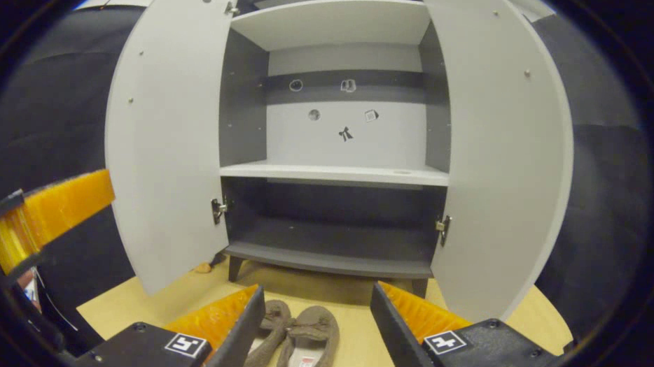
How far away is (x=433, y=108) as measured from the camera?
49.0 centimetres

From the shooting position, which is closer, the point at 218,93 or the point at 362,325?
the point at 362,325

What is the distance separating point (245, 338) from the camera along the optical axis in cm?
8.6

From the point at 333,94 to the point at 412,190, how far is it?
1.276 ft

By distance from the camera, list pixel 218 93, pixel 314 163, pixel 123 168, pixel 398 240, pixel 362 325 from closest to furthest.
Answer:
pixel 123 168, pixel 362 325, pixel 218 93, pixel 398 240, pixel 314 163

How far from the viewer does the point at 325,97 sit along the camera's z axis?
63.2 cm

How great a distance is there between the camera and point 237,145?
52.3 cm

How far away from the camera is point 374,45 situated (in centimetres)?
56.1

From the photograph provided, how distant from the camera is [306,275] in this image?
523 mm

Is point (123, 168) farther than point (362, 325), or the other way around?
point (362, 325)

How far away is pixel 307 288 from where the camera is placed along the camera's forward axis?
0.47 meters

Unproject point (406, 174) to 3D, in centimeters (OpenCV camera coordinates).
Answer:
(13.9, -1.9, 37.5)

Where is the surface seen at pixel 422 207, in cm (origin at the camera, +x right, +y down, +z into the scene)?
(25.9, 7.1, 56.3)

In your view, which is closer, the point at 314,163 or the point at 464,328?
the point at 464,328

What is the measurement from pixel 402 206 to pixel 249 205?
425 millimetres

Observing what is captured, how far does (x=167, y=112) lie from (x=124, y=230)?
0.733 feet

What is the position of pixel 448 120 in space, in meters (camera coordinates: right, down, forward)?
(0.241, -0.144, 0.381)

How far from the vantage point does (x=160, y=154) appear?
0.933ft

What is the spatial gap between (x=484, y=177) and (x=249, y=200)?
1.772 feet

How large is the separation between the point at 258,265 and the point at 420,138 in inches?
24.12

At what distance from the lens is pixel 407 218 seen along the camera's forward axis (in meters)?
0.61

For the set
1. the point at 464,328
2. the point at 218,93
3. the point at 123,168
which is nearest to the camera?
the point at 464,328

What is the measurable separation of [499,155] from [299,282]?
0.50m
